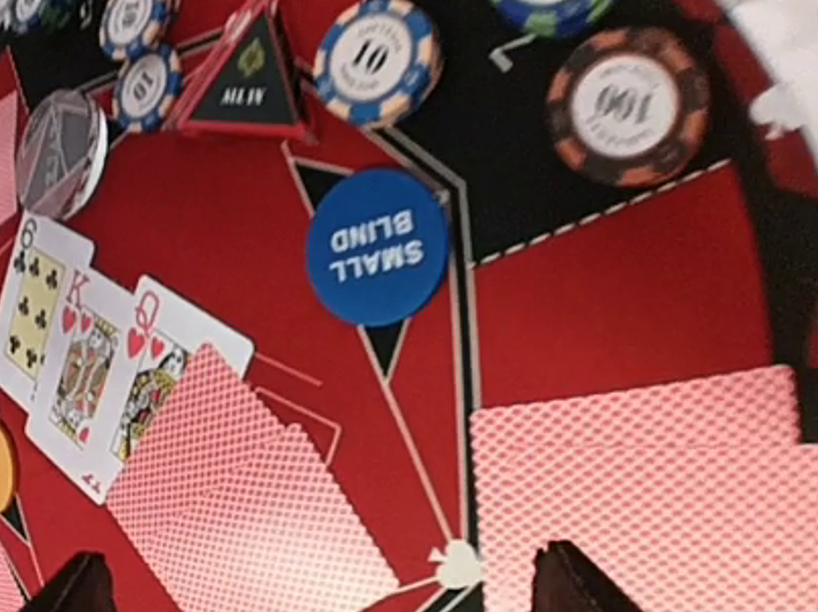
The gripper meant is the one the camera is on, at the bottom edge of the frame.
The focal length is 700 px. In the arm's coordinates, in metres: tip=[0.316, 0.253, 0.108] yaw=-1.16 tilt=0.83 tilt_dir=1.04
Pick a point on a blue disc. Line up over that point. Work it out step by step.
Blue disc: pixel (381, 236)
Spot straight below the gripper: (526, 479)
Error right in the picture ≈ -0.041 m
Error up in the picture ≈ 0.071 m
Picture right, in the arm's axes = (cos(yaw), sin(yaw)) = (cos(-1.16), sin(-1.16)) = (0.399, -0.917)
Picture up, in the arm's axes = (-sin(yaw), cos(yaw)) = (0.917, 0.399)
Move = error right * picture right + error up * picture up = -0.041 * (0.399, -0.917) + 0.071 * (0.917, 0.399) = (0.049, 0.066) m
Target = tip + move = (0.316, 0.253) + (0.049, 0.066) = (0.365, 0.319) m
Length of the move = sqrt(0.049^2 + 0.066^2) = 0.082 m
Already lined up (within 0.02 m)? 0.082 >= 0.02, so no
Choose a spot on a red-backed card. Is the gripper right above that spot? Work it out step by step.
Red-backed card: pixel (273, 562)
Spot straight below the gripper: (526, 479)
Error right in the picture ≈ -0.086 m
Error up in the picture ≈ -0.034 m
Picture right, in the arm's axes = (cos(yaw), sin(yaw)) = (cos(-1.16), sin(-1.16)) = (0.399, -0.917)
Picture up, in the arm's axes = (-sin(yaw), cos(yaw)) = (0.917, 0.399)
Move = error right * picture right + error up * picture up = -0.086 * (0.399, -0.917) + (-0.034) * (0.917, 0.399) = (-0.065, 0.065) m
Target = tip + move = (0.316, 0.253) + (-0.065, 0.065) = (0.251, 0.318) m
Length of the move = sqrt((-0.065)^2 + 0.065^2) = 0.092 m
Lined up (within 0.02 m)? 0.092 >= 0.02, so no
